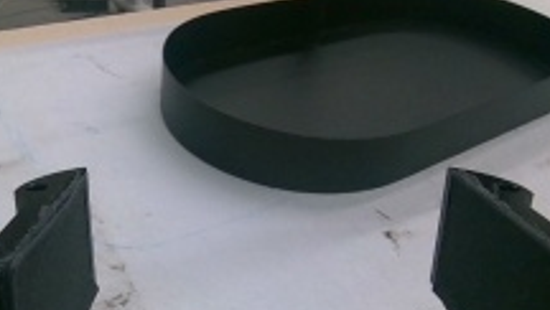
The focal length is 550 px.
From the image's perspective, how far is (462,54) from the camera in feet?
1.429

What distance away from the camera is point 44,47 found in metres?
0.360

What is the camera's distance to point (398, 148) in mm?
265

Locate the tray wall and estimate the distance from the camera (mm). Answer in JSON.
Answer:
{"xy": [289, 143], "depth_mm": 249}

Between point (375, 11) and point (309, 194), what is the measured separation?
9.12 inches

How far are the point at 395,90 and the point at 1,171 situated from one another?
24.4cm

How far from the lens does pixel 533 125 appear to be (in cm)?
36.0

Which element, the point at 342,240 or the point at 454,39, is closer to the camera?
the point at 342,240

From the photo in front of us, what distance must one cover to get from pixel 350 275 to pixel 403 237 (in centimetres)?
3.9

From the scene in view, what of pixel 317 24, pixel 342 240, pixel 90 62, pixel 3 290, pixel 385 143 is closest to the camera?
pixel 3 290

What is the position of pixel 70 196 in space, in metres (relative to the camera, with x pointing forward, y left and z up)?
(0.091, 0.035, -0.007)

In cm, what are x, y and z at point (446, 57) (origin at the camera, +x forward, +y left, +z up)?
(42.7, -12.4, 7.1)

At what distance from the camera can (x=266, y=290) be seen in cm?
20.6

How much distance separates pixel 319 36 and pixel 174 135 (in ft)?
0.569

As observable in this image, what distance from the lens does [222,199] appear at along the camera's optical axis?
0.250m

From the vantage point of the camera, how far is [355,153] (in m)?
0.255

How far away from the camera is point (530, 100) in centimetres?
34.3

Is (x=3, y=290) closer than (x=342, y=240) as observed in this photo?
Yes
